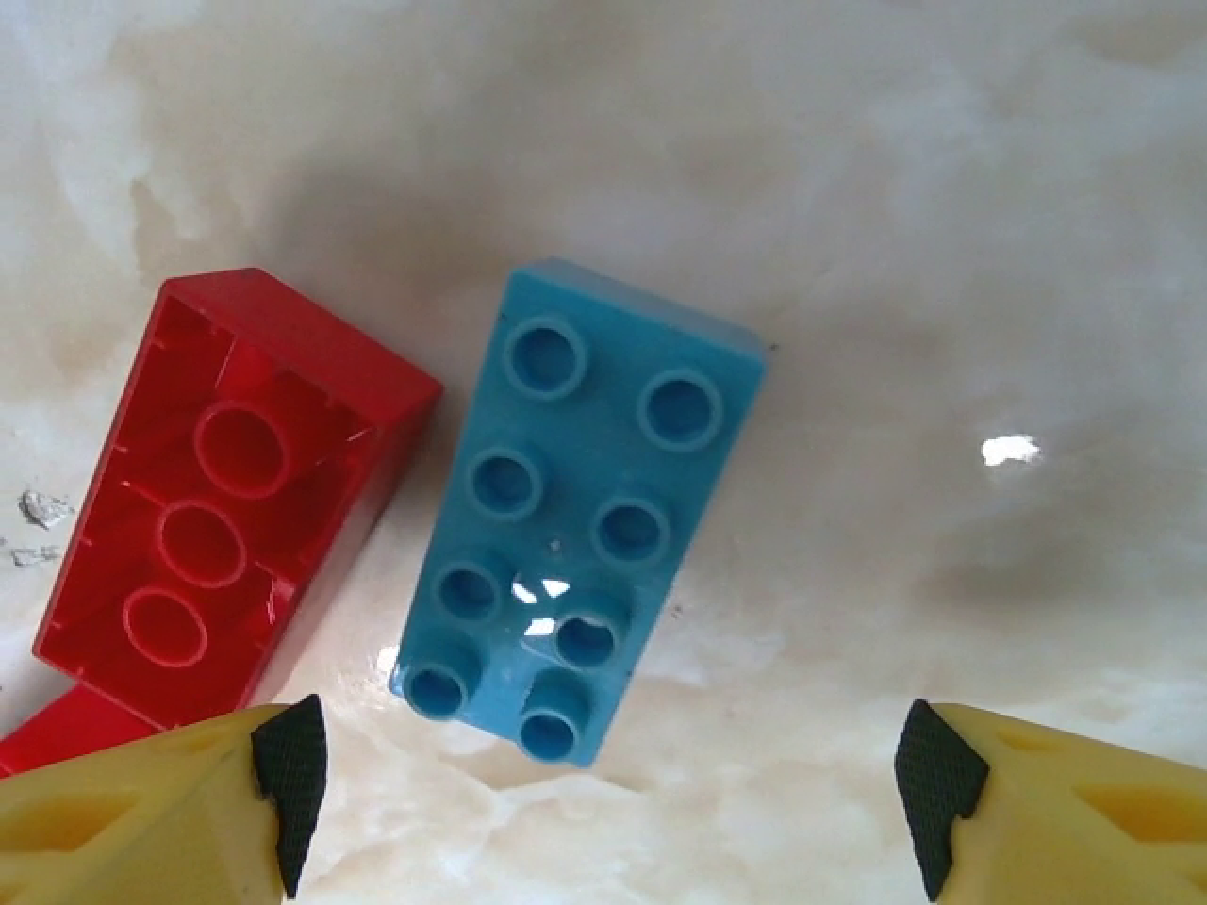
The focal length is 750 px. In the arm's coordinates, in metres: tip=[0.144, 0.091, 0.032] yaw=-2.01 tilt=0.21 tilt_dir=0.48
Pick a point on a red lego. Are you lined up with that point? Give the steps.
Red lego: at (266, 432)
Where the gripper would land: (622, 684)
Error right in the picture ~ -0.047 m
Error up in the picture ~ 0.035 m
Picture right, in the arm's axes = (cos(yaw), sin(yaw)) = (cos(-2.01), sin(-2.01)) = (-0.425, -0.905)
Picture up, in the arm's axes = (-sin(yaw), cos(yaw)) = (0.905, -0.425)
Move = error right * picture right + error up * picture up = -0.047 * (-0.425, -0.905) + 0.035 * (0.905, -0.425) = (0.052, 0.028) m
Goal = tip + move = (0.144, 0.091) + (0.052, 0.028) = (0.196, 0.119) m
Distance to move = sqrt(0.052**2 + 0.028**2) = 0.059 m
Lined up (within 0.02 m)? 0.059 >= 0.02, so no
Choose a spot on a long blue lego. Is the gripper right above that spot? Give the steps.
Long blue lego: at (613, 396)
Where the gripper would land: (622, 684)
Error right in the picture ~ -0.002 m
Error up in the picture ~ 0.041 m
Picture right, in the arm's axes = (cos(yaw), sin(yaw)) = (cos(-2.01), sin(-2.01)) = (-0.425, -0.905)
Picture up, in the arm's axes = (-sin(yaw), cos(yaw)) = (0.905, -0.425)
Move = error right * picture right + error up * picture up = -0.002 * (-0.425, -0.905) + 0.041 * (0.905, -0.425) = (0.038, -0.016) m
Goal = tip + move = (0.144, 0.091) + (0.038, -0.016) = (0.182, 0.075) m
Distance to move = sqrt(0.038**2 + (-0.016)**2) = 0.041 m
Lined up (within 0.02 m)? 0.041 >= 0.02, so no
